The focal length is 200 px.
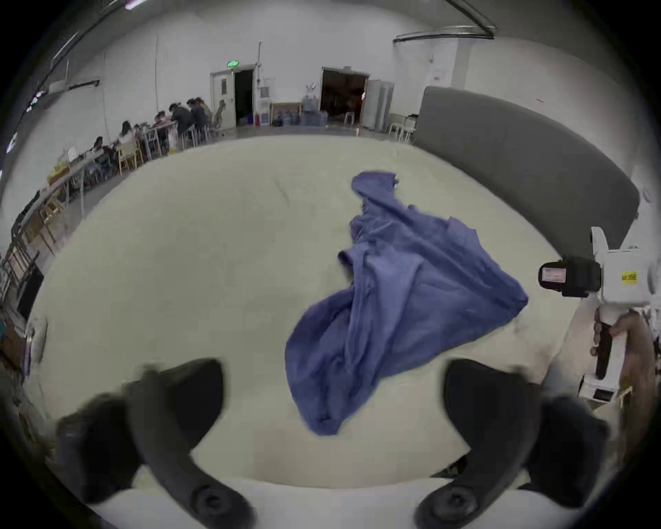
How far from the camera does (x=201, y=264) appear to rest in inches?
10.08

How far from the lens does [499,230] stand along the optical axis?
428 millimetres

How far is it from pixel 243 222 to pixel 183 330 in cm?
21.8

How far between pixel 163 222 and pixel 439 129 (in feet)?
4.973

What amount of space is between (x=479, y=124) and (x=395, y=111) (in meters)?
7.346

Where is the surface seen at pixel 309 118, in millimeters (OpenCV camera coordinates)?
(-648, -4407, 4835)

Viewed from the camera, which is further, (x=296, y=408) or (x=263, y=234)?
(x=263, y=234)

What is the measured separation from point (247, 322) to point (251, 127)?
7046 mm

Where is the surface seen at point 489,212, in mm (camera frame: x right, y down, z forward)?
(538, -179, 511)

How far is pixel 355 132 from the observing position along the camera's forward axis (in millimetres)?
4761

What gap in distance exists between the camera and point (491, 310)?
0.766 ft

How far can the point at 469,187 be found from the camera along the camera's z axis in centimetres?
67.0

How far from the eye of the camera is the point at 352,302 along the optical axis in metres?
0.231

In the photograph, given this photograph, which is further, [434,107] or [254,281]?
[434,107]

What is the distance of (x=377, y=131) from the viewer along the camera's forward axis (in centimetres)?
547.2

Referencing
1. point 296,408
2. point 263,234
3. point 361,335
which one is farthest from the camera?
point 263,234

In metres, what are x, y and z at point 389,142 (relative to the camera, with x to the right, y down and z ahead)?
(0.387, -0.816, 1.104)

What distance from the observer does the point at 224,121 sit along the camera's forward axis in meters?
4.632

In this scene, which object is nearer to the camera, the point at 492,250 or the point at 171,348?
the point at 171,348

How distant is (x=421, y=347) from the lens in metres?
0.195

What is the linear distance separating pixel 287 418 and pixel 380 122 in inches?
282.83

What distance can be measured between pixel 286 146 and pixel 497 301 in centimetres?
91.9

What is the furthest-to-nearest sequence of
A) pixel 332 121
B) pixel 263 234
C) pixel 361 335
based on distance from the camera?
1. pixel 332 121
2. pixel 263 234
3. pixel 361 335
